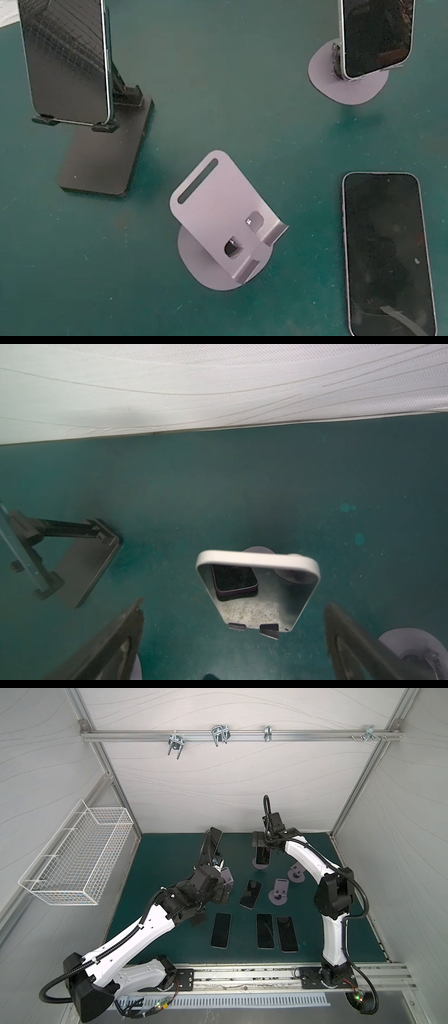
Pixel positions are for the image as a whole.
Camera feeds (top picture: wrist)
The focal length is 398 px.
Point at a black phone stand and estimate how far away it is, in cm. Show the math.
Position in the image: (103, 158)
Opposite edges: (89, 192), (128, 86)
Apparent span = √((128 - 89)² + (192 - 86)²) = 113 px
True span ≈ 10.9 cm
Depth = focal length · true span / apparent span = 398 · 10.9 / 113 = 38.4 cm
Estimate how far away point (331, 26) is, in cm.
46.5
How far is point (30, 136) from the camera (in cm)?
42.2
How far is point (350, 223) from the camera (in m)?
0.36
